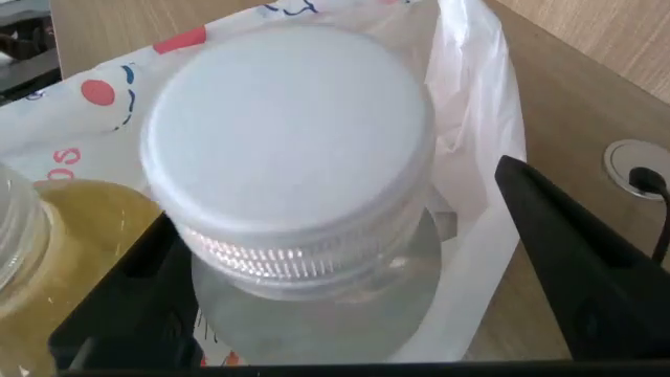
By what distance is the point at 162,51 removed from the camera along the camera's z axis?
0.158m

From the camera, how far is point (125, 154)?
0.153 meters

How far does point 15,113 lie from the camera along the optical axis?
0.443 feet

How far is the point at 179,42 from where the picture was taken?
0.533 ft

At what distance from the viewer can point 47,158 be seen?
141 millimetres

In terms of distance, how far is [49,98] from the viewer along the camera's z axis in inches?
5.44

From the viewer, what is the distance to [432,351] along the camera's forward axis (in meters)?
0.155

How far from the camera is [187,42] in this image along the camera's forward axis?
0.163 metres

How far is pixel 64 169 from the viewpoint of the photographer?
143mm

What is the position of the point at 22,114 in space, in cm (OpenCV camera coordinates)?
(-12.5, -2.9, 13.5)
